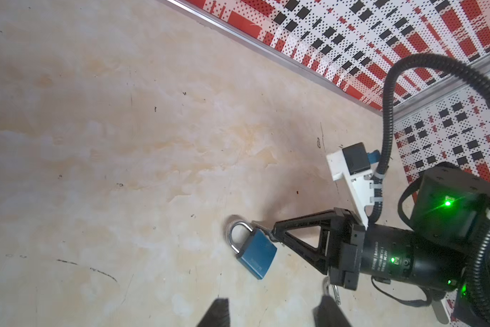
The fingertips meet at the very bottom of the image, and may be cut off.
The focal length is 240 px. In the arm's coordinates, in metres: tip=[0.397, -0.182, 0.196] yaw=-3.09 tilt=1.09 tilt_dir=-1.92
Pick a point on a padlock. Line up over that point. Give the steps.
Padlock: at (257, 250)
Spot straight below the gripper: (151, 313)
Error right in the picture ≈ 0.104 m
Error up in the picture ≈ 0.063 m
Picture right, in the arm's axes = (cos(yaw), sin(yaw)) = (cos(-3.09), sin(-3.09)) = (-0.999, -0.052)
Picture up, in the arm's axes = (-sin(yaw), cos(yaw)) = (0.052, -0.999)
Move = error right × picture right + error up × picture up = 0.104 × (-0.999, -0.052) + 0.063 × (0.052, -0.999) = (-0.101, -0.068) m
Target = tip + move = (0.397, -0.182) + (-0.101, -0.068) = (0.296, -0.250) m
Length of the move = √((-0.101)² + (-0.068)²) = 0.122 m
Lined up already (within 0.02 m)? 0.122 ≥ 0.02, so no
